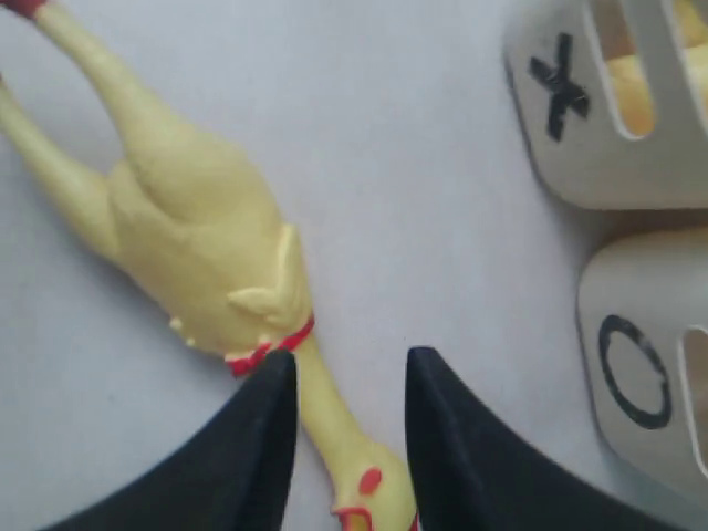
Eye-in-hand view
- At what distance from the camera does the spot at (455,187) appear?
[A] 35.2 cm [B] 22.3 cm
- A
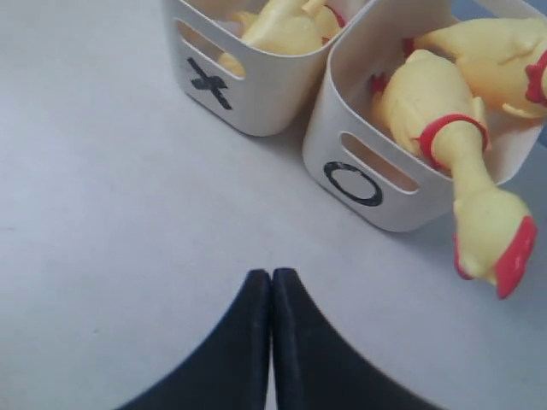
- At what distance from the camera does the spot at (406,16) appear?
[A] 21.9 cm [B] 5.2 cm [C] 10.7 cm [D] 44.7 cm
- D
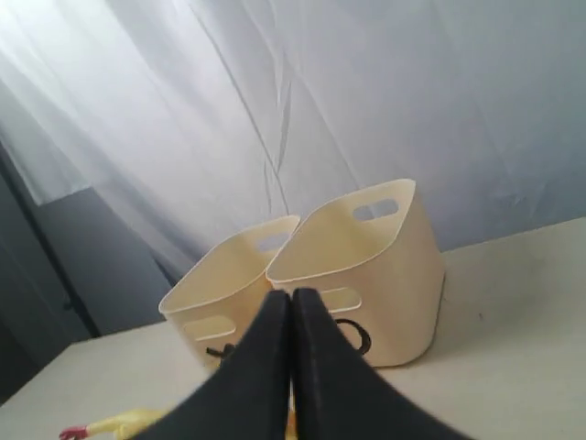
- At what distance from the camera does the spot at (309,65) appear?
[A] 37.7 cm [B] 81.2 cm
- B
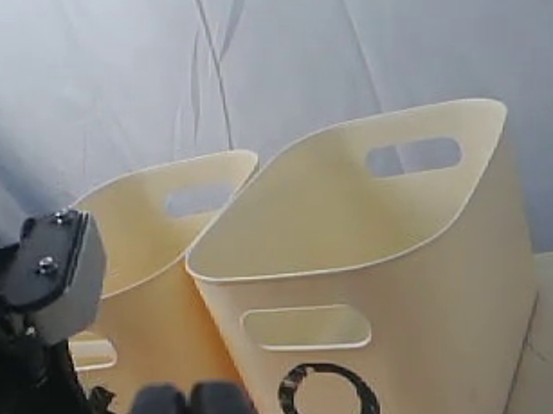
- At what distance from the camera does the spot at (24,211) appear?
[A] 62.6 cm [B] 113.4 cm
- B
